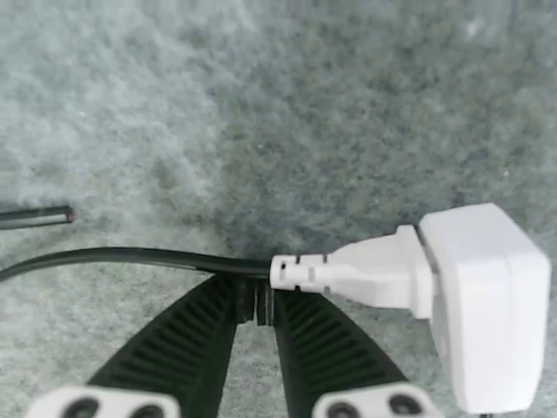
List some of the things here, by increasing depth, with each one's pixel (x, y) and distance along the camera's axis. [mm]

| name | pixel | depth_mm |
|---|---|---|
| white power adapter | [482, 286] | 85 |
| dark metal rod | [64, 214] | 109 |

